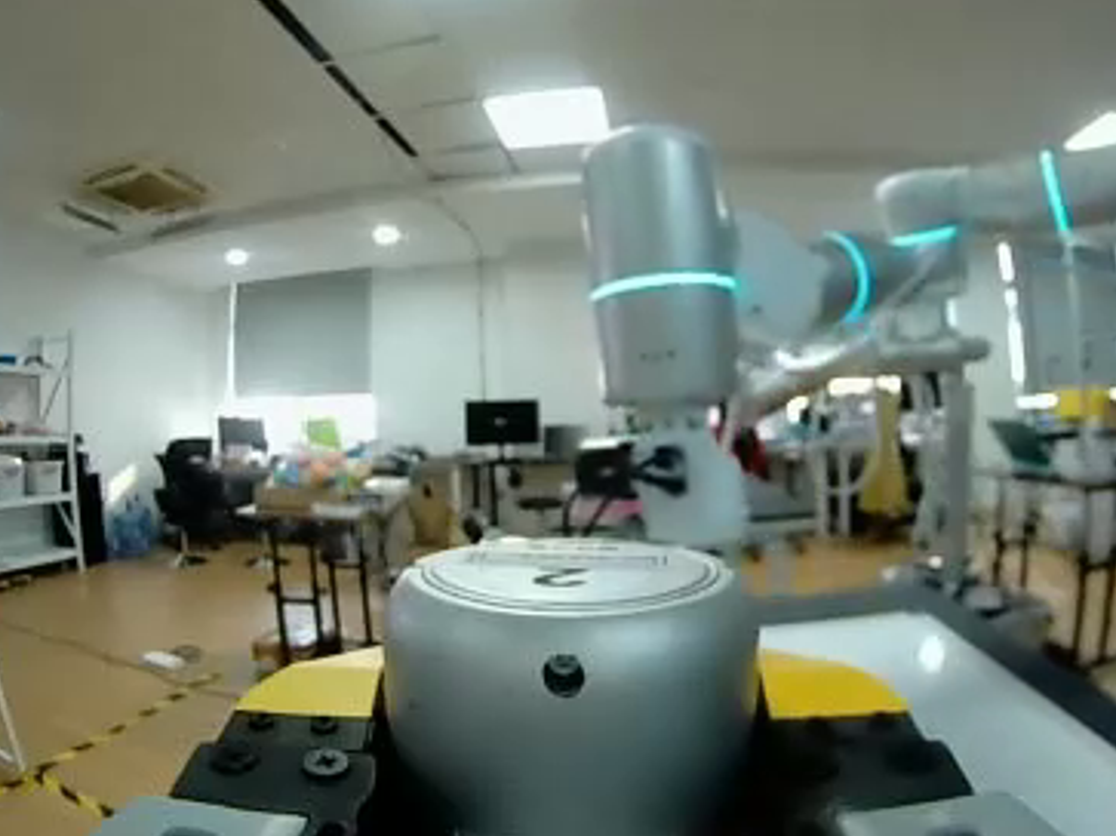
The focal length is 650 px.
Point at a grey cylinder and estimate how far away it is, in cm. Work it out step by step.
Position in the image: (653, 213)
Opposite edges: (590, 270), (734, 262)
Apparent size = sqrt((734 - 590)^2 + (270 - 262)^2) = 144 px
Physical size ≈ 9.7 cm
Depth = focal length * physical size / apparent size = 650 * 9.7 / 144 = 43.8 cm
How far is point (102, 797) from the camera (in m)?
1.146
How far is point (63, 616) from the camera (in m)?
2.517
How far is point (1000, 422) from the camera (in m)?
2.331
